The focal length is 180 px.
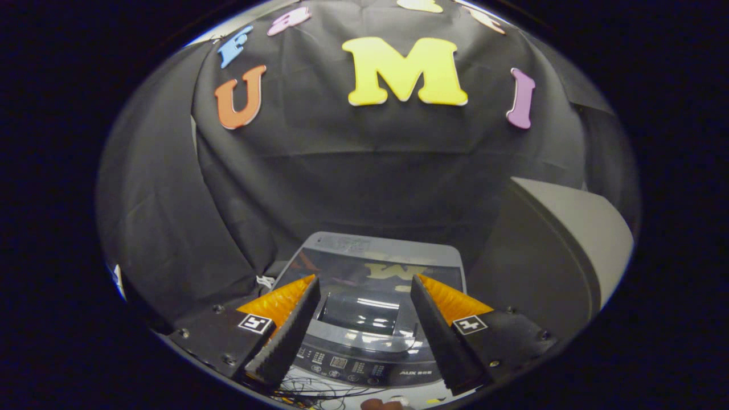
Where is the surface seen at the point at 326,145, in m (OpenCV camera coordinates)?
(-0.094, -0.153, 0.366)

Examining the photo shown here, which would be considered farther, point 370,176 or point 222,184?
point 222,184

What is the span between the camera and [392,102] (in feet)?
0.965

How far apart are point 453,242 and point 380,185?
0.262 m

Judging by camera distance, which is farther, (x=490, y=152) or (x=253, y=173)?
(x=253, y=173)

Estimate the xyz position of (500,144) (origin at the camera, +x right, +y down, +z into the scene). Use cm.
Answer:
(28.6, -15.8, 30.2)

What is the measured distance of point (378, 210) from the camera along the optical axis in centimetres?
43.1

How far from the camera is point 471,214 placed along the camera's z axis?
40.2 cm

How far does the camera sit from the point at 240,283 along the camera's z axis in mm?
701

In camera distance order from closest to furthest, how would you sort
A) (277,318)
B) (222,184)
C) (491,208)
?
(277,318), (491,208), (222,184)

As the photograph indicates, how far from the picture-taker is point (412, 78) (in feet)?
0.816

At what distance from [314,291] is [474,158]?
391 mm

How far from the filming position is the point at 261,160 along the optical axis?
1.333 feet

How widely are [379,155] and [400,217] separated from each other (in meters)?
0.175

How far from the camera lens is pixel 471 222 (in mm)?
411

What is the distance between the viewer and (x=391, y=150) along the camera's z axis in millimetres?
353

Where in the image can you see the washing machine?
[370, 319]

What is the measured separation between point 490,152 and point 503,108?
5.09 inches
